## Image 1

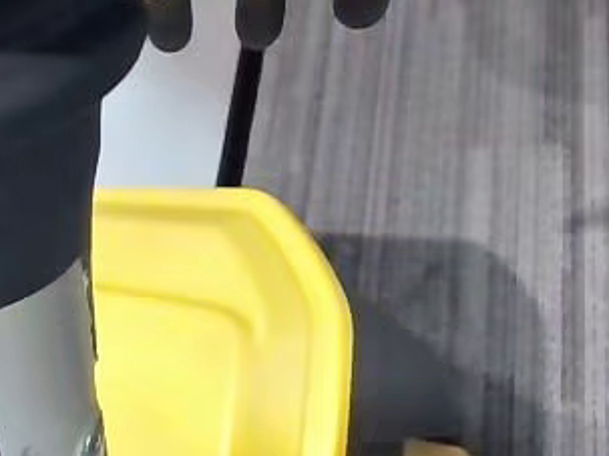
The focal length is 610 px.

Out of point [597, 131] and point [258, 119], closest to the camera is point [597, 131].
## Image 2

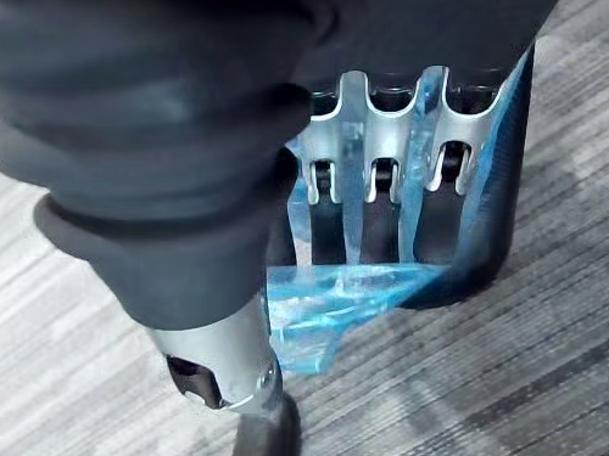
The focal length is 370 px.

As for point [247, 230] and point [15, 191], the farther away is point [15, 191].
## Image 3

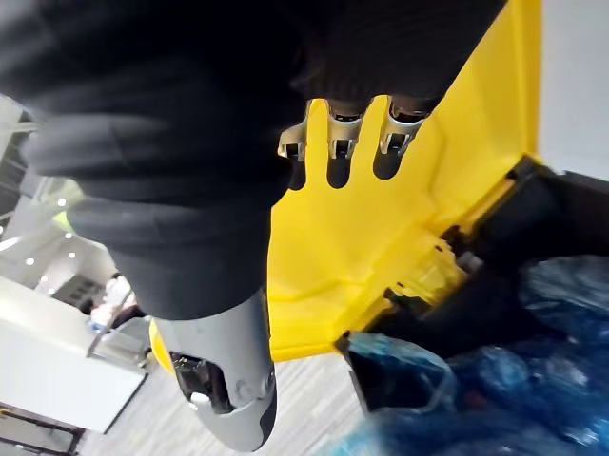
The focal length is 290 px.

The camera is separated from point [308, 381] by 39.6 inches.
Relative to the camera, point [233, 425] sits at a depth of 3.2 inches.
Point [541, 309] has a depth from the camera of 15.7 inches.
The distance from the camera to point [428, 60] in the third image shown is 2.5 inches.
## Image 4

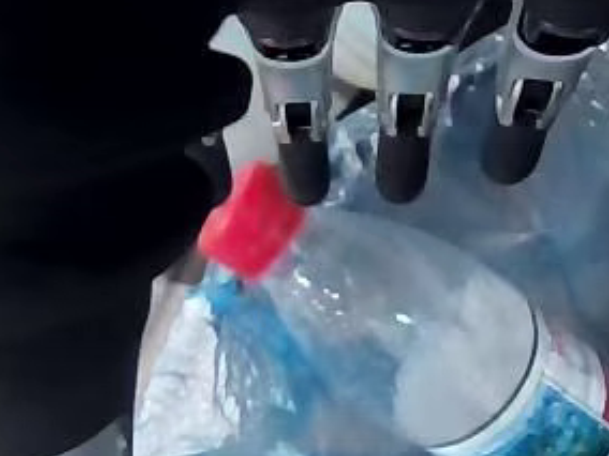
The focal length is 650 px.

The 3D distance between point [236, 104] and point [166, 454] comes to 6.6 inches.
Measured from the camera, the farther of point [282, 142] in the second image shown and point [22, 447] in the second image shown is point [22, 447] in the second image shown.
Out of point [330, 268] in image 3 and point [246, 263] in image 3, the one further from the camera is point [330, 268] in image 3.
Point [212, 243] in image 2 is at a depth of 2.6 inches.
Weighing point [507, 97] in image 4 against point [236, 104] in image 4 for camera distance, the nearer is point [236, 104] in image 4.
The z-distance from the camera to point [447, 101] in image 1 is 29.6 inches.
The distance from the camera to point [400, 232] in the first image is 28.9 inches.
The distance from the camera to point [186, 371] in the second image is 4.5 inches.
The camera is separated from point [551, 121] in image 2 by 16.3 inches.
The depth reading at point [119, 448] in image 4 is 3.1 inches.
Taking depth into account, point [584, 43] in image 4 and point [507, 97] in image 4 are 1.1 inches apart.
